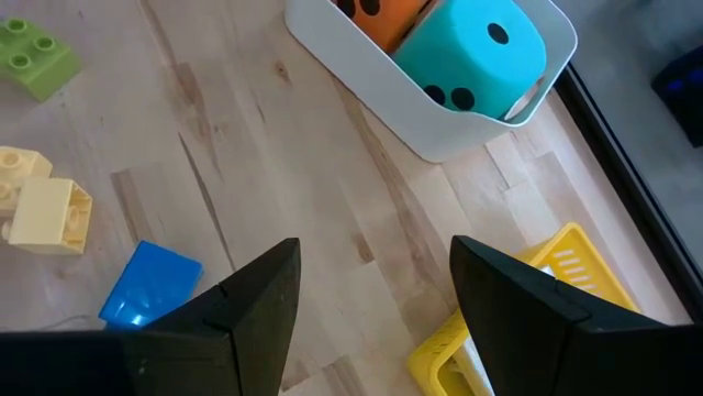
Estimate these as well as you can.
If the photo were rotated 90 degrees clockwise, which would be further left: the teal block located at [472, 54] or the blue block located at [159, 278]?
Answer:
The blue block.
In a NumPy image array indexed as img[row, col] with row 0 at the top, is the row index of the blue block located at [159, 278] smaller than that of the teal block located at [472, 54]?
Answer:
No.
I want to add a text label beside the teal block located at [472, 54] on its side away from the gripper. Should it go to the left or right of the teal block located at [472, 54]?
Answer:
Right.
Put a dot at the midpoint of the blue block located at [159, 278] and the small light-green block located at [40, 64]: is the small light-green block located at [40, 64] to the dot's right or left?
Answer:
Left.
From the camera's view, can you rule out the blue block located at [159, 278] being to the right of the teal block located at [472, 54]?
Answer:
Yes.
